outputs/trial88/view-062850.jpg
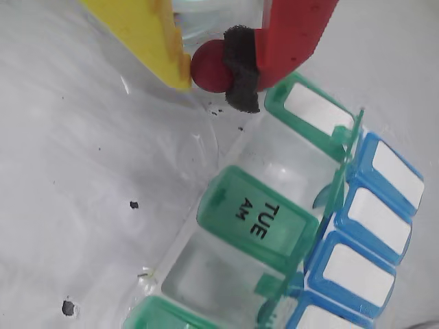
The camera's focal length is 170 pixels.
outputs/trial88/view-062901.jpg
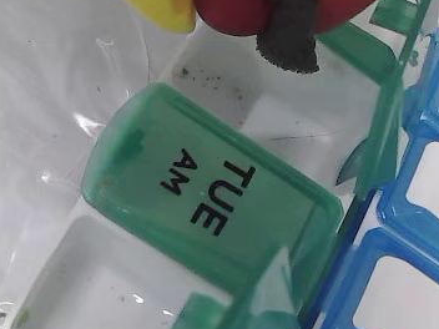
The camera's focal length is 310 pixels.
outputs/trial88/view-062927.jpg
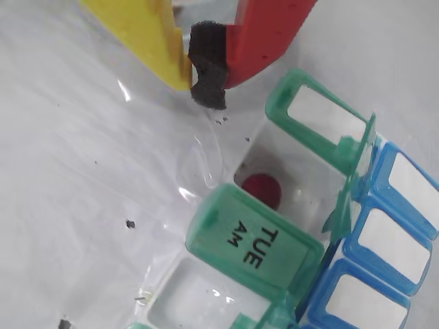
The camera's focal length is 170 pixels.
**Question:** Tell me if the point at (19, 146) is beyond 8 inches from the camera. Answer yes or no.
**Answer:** no

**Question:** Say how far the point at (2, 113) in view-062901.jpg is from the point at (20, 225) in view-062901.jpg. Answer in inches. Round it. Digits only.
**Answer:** 2

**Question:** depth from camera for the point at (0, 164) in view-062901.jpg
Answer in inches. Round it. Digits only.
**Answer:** 5

